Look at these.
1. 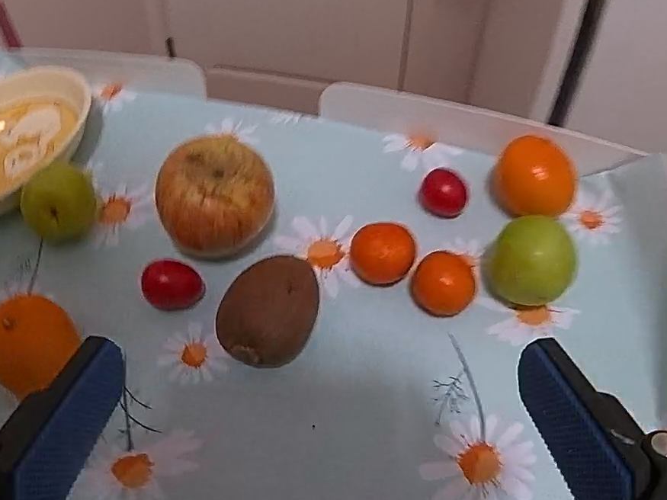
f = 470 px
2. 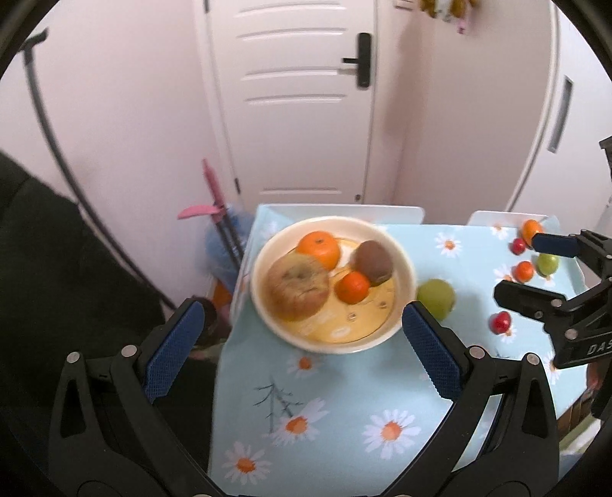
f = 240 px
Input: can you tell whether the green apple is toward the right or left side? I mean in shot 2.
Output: right
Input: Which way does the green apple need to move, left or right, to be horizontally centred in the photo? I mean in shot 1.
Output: left
